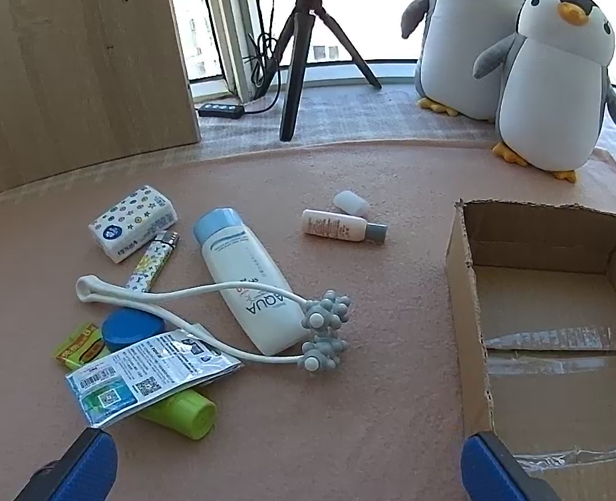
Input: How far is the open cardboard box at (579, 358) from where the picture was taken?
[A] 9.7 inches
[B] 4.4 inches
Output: [A] 9.7 inches
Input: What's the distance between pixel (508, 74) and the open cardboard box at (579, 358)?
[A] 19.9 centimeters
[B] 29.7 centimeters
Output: [B] 29.7 centimeters
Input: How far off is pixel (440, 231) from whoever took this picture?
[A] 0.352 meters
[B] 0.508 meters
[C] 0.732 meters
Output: [A] 0.352 meters
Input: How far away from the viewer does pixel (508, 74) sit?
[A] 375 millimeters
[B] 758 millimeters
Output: [A] 375 millimeters
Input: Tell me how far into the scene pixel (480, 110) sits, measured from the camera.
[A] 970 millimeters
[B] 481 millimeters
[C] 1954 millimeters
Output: [B] 481 millimeters
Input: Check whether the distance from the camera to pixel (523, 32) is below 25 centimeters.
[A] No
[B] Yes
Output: [A] No
